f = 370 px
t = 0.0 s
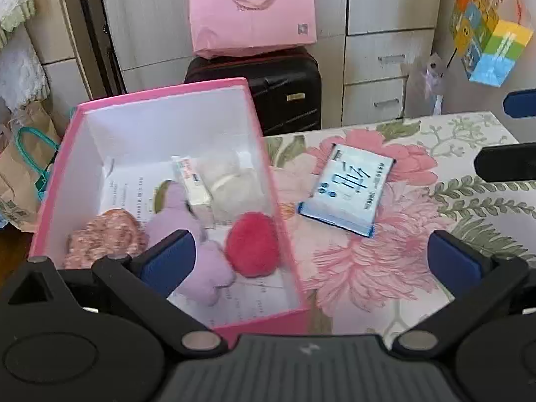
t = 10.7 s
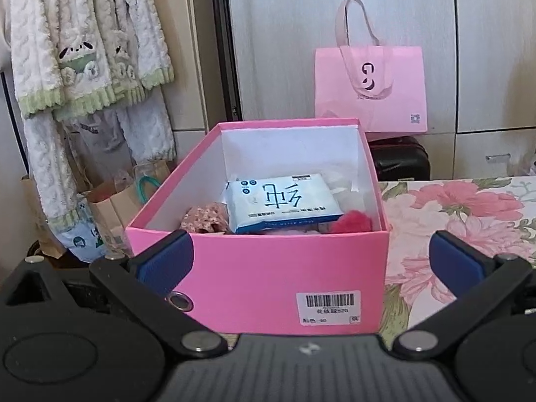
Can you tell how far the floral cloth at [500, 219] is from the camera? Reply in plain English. I'd say 433 mm.
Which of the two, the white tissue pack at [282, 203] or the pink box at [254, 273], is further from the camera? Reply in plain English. I think the white tissue pack.
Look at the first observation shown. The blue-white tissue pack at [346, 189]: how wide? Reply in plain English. Something like 73 mm.
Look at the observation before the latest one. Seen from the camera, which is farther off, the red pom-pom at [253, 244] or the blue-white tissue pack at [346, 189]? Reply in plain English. The blue-white tissue pack, I'd say.
